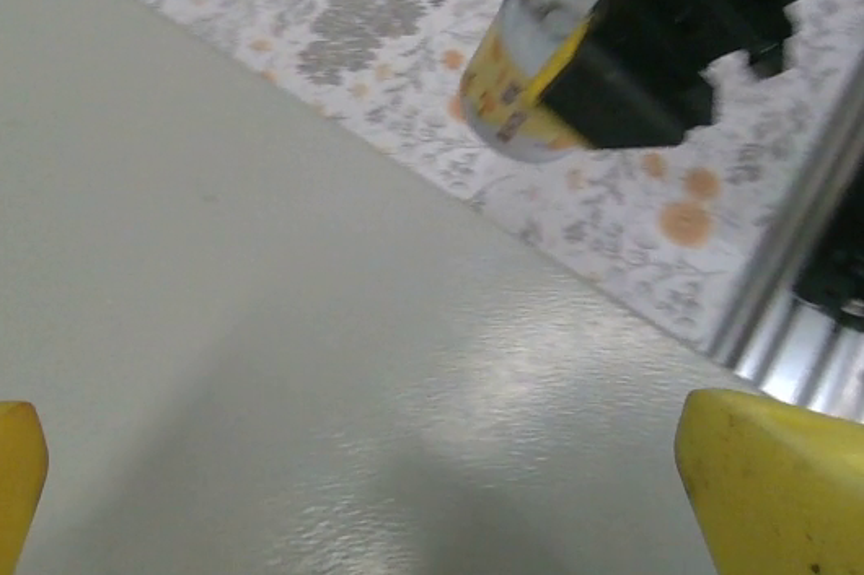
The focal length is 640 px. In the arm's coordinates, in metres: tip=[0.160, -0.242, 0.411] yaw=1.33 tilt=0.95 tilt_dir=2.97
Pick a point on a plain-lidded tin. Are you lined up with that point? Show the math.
Plain-lidded tin: at (546, 5)
Spot straight below the gripper: (382, 461)
Error right in the picture ~ 0.079 m
Error up in the picture ~ 0.209 m
Picture right, in the arm's axes = (cos(yaw), sin(yaw)) = (cos(1.33), sin(1.33)) = (0.238, 0.971)
Picture up, in the arm's axes = (-sin(yaw), cos(yaw)) = (-0.971, 0.238)
Move = error right * picture right + error up * picture up = 0.079 * (0.238, 0.971) + 0.209 * (-0.971, 0.238) = (-0.184, 0.126) m
New position = tip + move = (0.160, -0.242) + (-0.184, 0.126) = (-0.024, -0.116) m
Length of the move = sqrt((-0.184)**2 + 0.126**2) = 0.223 m
Lined up (within 0.02 m)? 0.223 >= 0.02, so no
